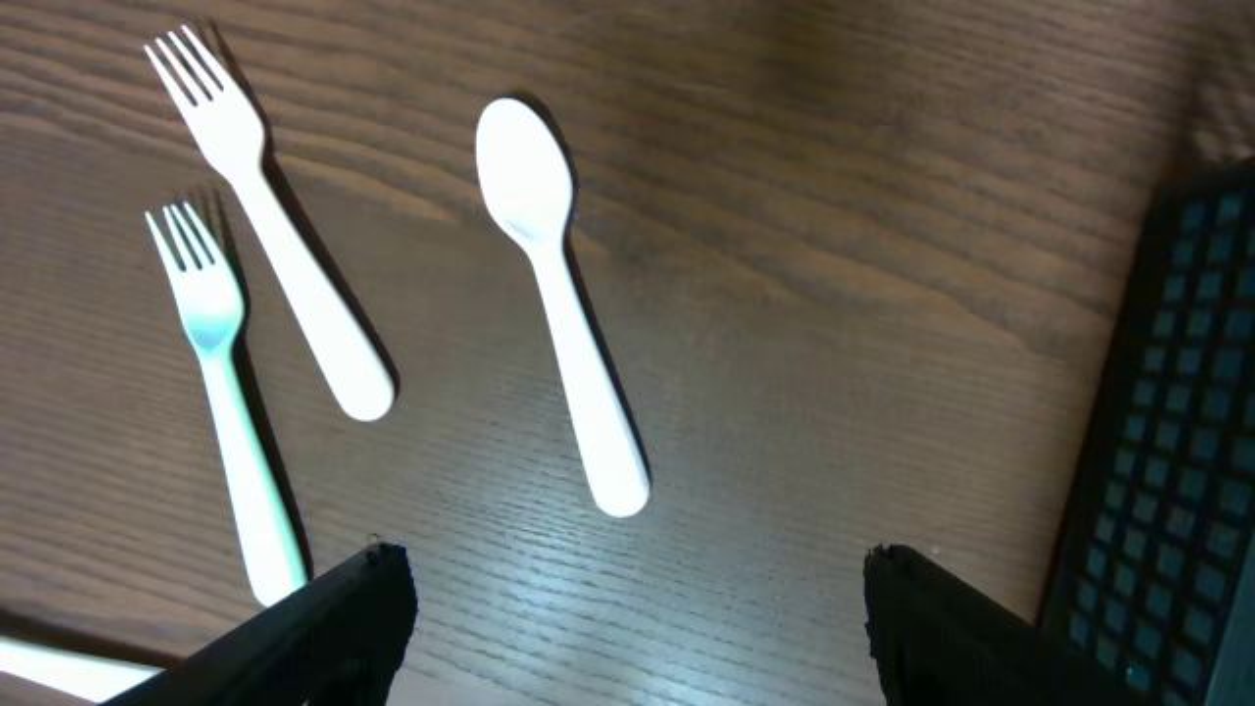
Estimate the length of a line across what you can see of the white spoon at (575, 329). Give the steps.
Real size ≈ 16.2 cm
Opposite edges: (499, 101), (636, 512)
Size in the image = √((636 - 499)² + (512 - 101)²) = 433 px
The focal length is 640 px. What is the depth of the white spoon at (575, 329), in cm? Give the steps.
Distance from the camera = focal length × real size / size in the image = 640 × 16.2 / 433 = 23.9 cm
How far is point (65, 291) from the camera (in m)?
0.252
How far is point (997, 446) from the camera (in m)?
0.244
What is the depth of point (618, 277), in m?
0.244
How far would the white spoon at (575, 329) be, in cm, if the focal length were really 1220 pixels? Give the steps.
Distance from the camera = focal length × real size / size in the image = 1220 × 16.2 / 433 = 45.6 cm
